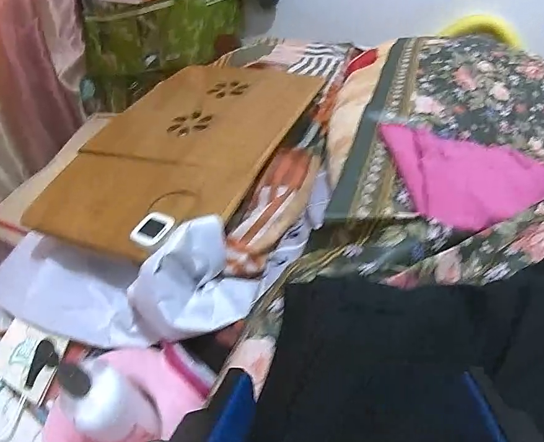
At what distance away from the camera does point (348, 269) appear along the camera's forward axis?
32.3 centimetres

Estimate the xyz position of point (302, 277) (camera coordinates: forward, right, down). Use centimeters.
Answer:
(31.8, 2.5, 4.7)

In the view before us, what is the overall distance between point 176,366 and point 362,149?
33.4cm

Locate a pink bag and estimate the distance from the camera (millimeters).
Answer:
(178, 396), 335 millimeters

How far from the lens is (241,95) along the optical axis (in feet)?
2.212

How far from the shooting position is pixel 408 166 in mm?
439

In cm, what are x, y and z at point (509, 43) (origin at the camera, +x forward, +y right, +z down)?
(115.6, 86.0, -74.3)

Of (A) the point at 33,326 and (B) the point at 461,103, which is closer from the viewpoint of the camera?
(A) the point at 33,326

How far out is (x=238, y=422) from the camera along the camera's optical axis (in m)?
0.099

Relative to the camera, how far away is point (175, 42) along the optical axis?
1.272 meters

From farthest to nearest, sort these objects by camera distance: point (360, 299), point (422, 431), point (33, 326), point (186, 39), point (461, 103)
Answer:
point (186, 39) → point (461, 103) → point (33, 326) → point (360, 299) → point (422, 431)

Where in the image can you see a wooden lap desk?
(168, 169)

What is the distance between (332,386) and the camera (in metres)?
0.212

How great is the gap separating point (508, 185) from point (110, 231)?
20.27 inches

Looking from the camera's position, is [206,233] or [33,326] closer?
[206,233]

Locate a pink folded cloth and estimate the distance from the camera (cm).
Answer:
[472,176], 42.9 cm

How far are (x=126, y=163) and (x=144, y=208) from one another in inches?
4.79

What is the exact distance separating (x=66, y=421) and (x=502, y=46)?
986 mm

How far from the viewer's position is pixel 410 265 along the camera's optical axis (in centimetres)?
33.2

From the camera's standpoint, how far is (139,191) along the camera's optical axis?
491mm
